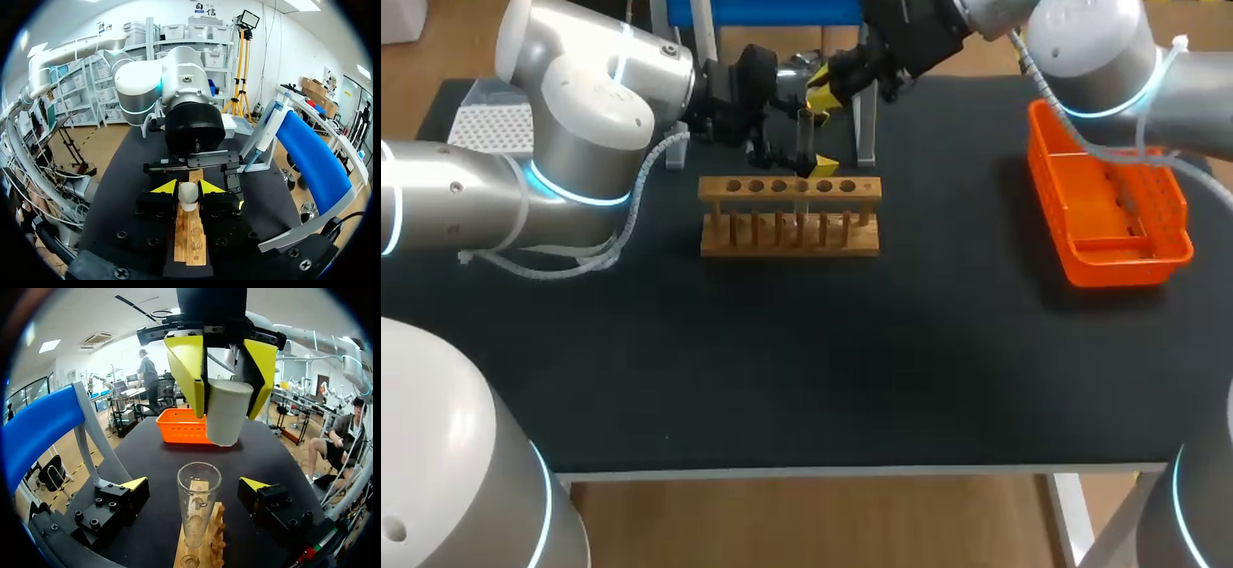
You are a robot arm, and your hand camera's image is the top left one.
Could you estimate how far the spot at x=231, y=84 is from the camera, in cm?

161.4 cm from the camera.

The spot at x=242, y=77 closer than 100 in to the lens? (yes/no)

yes

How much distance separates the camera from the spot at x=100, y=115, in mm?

The spot at x=100, y=115 sits about 2117 mm away.

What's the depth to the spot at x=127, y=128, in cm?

Looks like 201.5 cm.

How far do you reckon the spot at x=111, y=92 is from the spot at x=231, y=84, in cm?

Roughly 199.5 cm in a straight line.

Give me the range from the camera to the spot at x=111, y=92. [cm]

Roughly 177.0 cm.

